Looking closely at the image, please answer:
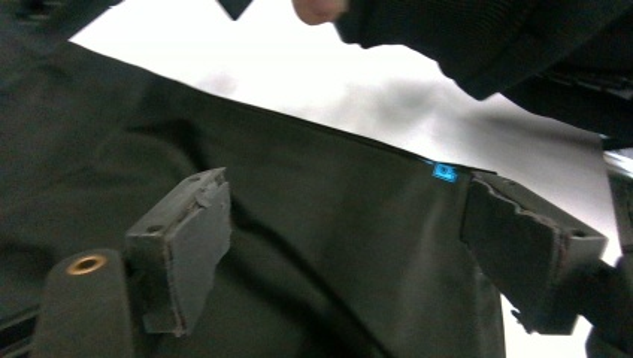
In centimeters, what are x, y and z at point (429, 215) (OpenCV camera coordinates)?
(6.5, 2.1, 18.8)

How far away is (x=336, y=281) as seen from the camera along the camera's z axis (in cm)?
16.4

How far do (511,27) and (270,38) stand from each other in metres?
0.18

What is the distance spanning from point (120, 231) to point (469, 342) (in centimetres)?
18.4

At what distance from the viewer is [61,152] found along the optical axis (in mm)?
182

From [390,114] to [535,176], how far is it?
10.8cm

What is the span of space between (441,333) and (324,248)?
70 mm

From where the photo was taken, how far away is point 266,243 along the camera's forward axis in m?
0.17

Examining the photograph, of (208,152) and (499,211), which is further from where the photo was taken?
(208,152)

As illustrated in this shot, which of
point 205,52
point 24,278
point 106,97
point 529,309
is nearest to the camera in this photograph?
point 529,309

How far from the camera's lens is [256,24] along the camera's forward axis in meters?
0.27

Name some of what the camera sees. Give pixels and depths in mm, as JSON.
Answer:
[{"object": "small blue label", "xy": [445, 173], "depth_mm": 199}]

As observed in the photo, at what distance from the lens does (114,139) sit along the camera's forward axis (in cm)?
18.9

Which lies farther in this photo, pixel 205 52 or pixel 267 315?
pixel 205 52

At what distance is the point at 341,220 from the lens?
0.603ft

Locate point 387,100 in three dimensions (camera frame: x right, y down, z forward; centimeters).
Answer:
(5.2, -5.8, 24.0)

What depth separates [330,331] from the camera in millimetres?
151

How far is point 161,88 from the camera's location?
0.685ft
